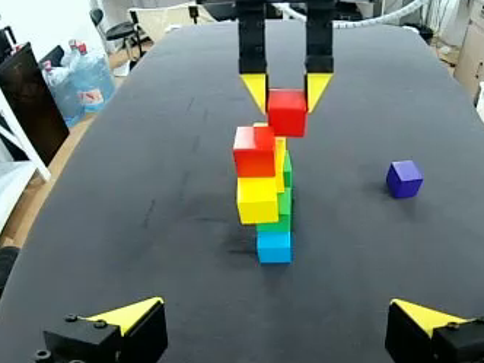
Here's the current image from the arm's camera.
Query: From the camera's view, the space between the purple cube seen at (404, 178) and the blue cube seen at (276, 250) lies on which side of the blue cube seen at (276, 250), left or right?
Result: Right
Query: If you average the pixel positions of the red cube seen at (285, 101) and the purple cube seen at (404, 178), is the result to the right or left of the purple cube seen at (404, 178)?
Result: Left
